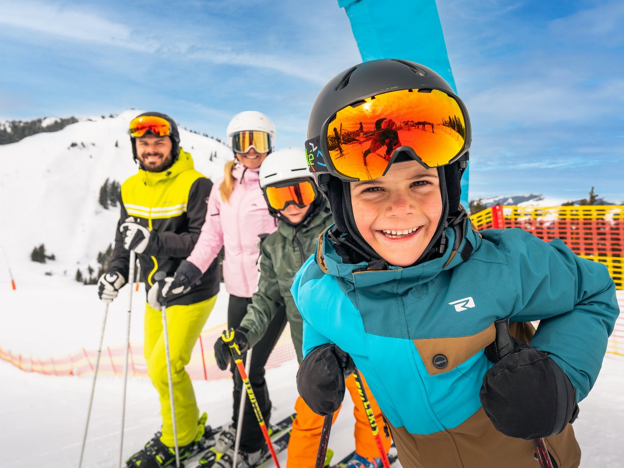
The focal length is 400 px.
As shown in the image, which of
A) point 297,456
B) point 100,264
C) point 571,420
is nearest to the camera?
point 571,420

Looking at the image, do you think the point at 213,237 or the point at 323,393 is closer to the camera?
the point at 323,393

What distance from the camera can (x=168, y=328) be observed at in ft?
10.9

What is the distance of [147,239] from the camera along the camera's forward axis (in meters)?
3.24

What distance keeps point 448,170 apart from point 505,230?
0.28 meters

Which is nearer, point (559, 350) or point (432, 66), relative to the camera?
point (559, 350)

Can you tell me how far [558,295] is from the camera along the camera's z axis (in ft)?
3.72

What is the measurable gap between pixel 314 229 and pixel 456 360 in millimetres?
1477

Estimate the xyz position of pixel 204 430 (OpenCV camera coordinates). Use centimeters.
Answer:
(-102, 186, 379)

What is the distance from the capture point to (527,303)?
1.16 metres

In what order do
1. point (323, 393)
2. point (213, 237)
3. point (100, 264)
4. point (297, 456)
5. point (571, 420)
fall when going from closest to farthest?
point (571, 420)
point (323, 393)
point (297, 456)
point (213, 237)
point (100, 264)

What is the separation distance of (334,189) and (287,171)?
122cm

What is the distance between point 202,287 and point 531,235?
276cm

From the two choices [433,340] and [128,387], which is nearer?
[433,340]

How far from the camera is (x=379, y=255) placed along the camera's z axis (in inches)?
52.7

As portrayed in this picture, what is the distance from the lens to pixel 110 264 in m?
3.76

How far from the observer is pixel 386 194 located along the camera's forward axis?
4.22 ft

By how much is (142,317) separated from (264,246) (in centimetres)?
1131

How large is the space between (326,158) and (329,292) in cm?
46

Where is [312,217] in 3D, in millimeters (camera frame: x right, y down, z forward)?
(4, -108, 2586)

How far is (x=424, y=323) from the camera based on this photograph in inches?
46.5

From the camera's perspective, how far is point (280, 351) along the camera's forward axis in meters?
6.90

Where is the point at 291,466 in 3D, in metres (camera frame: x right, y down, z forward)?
(-0.13, 1.52, 2.62)
